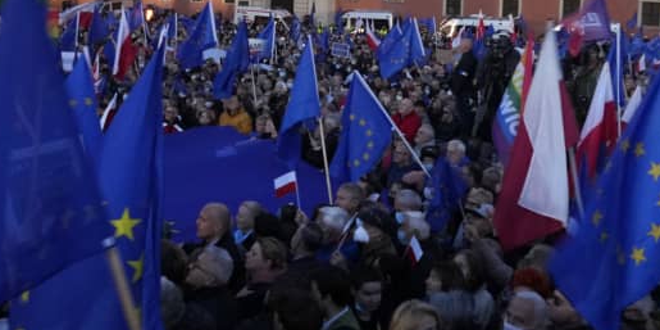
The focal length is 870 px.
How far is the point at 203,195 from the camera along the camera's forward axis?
9.73 m

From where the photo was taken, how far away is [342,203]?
665cm

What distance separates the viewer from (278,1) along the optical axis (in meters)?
44.0

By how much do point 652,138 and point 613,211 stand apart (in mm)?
441

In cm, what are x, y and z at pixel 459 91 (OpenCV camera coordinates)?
(205, -119, 1417)

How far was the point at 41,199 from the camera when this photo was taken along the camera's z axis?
2.58 metres

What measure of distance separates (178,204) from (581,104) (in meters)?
6.32

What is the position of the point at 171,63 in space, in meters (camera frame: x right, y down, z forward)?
(-3.40, -2.16, 18.21)

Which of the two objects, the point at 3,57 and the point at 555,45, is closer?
the point at 3,57

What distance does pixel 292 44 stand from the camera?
27.4m

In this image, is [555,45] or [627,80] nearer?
[555,45]

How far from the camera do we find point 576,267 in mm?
4745

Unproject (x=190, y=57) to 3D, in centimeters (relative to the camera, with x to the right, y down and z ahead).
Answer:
(-263, -202, 1601)

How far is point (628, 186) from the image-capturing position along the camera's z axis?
189 inches

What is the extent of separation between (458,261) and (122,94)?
8.13 m

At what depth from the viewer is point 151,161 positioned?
12.0ft

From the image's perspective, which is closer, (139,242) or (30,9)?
(30,9)

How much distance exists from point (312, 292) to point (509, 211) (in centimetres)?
270

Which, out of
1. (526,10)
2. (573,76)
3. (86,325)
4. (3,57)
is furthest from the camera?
(526,10)

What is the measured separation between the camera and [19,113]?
2571 millimetres

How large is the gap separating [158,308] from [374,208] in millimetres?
3111

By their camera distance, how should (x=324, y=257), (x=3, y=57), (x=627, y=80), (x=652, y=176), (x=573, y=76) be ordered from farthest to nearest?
(x=627, y=80) > (x=573, y=76) > (x=324, y=257) > (x=652, y=176) > (x=3, y=57)

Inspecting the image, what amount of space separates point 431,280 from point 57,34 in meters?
13.2
